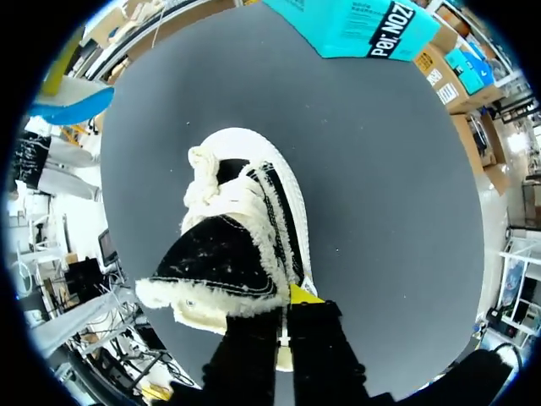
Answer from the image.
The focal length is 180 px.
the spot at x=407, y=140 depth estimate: 7.6in
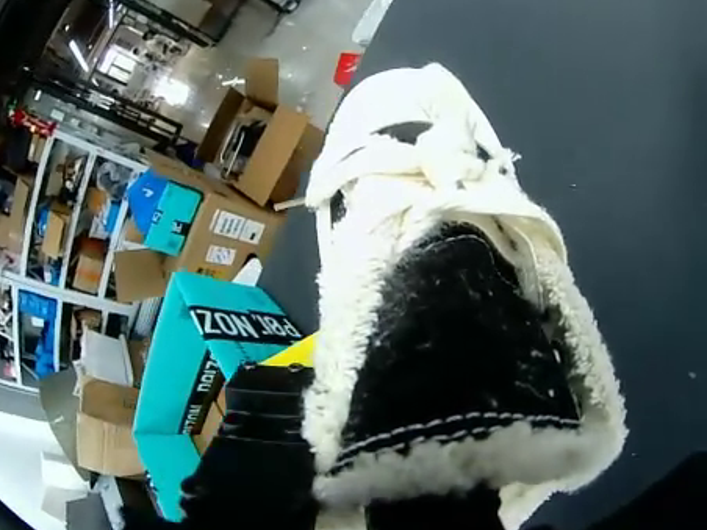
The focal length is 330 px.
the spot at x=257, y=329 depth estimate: 13.8in
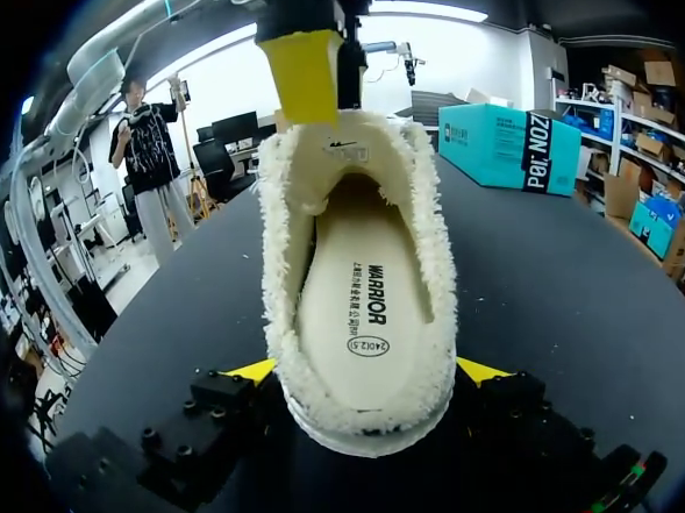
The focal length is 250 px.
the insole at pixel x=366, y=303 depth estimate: 4.1in
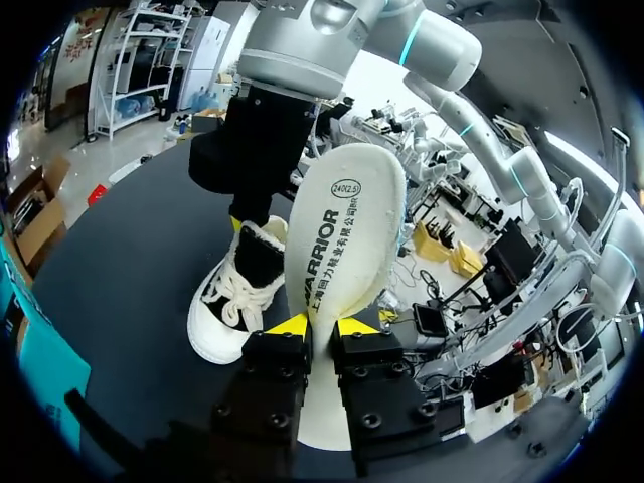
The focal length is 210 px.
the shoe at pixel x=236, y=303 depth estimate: 9.1in
